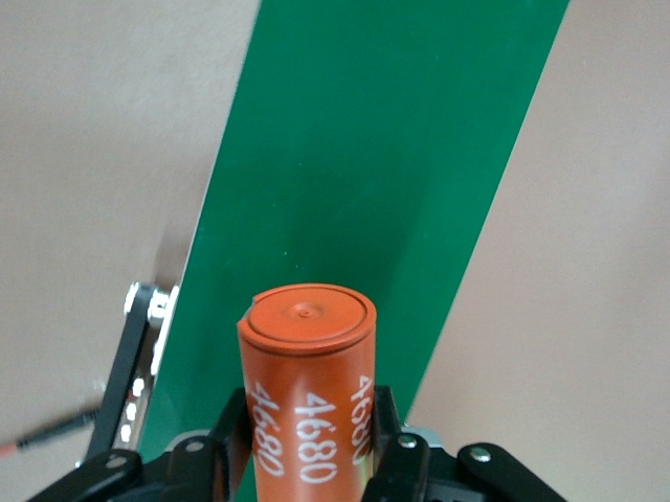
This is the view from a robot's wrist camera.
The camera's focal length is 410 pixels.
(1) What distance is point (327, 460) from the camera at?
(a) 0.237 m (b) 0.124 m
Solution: b
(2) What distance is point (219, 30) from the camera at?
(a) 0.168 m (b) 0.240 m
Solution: b
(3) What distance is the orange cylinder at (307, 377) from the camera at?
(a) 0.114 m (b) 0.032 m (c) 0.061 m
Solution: a
